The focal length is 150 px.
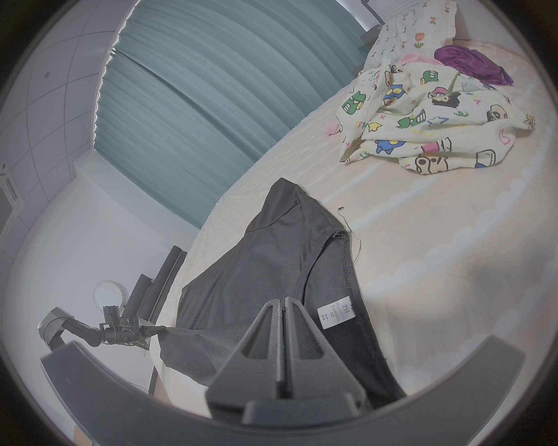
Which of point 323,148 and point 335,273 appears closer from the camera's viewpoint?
point 335,273

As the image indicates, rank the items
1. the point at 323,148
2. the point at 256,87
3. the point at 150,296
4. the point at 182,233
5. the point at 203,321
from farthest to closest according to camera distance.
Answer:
the point at 182,233, the point at 150,296, the point at 256,87, the point at 323,148, the point at 203,321

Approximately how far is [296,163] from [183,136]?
162.8cm

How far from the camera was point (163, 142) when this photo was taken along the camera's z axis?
1.388 meters

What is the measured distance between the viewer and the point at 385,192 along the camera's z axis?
15.9cm

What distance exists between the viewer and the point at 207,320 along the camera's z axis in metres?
0.270

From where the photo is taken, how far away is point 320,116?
0.624 m

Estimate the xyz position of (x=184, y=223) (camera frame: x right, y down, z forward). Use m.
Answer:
(-1.619, 0.013, 2.348)

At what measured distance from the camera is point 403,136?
135mm

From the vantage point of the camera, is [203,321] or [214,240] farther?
[214,240]

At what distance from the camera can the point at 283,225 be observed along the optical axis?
0.927 ft

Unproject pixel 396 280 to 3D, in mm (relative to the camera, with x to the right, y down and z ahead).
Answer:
(100, 49, 103)

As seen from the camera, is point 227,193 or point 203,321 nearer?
point 203,321

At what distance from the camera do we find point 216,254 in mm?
496

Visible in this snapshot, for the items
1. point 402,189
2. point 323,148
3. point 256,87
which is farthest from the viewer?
point 256,87

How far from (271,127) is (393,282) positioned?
153.5 centimetres

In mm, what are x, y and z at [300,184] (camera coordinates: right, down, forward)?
(50, -88, 339)

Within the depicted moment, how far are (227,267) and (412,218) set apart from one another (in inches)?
14.43

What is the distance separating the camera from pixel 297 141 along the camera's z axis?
61.6 centimetres

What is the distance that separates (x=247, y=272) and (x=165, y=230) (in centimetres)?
249.3

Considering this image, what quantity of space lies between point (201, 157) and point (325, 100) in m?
1.419

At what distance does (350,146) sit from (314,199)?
0.108 meters

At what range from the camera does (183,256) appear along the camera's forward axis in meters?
2.069
